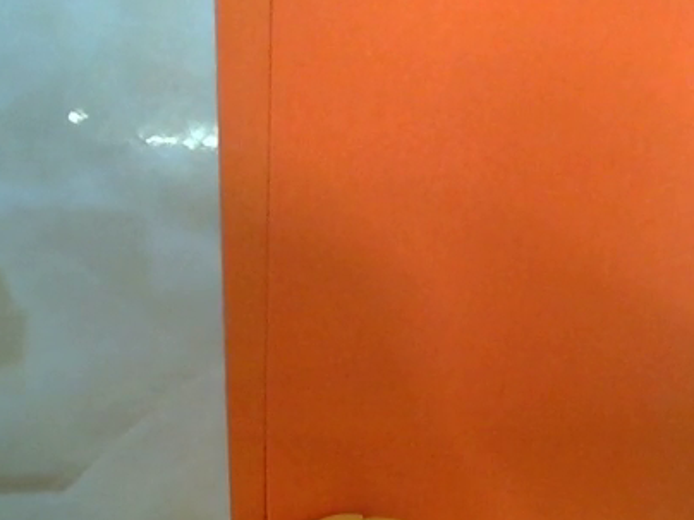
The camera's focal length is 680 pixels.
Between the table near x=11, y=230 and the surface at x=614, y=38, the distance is 7 centimeters.
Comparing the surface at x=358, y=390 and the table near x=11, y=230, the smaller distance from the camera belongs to the table near x=11, y=230.
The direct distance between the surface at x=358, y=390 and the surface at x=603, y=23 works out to 5 centimeters.
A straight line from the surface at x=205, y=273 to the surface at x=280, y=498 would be 3 centimeters long.
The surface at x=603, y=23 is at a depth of 8 centimeters.
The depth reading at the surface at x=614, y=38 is 8 centimeters.
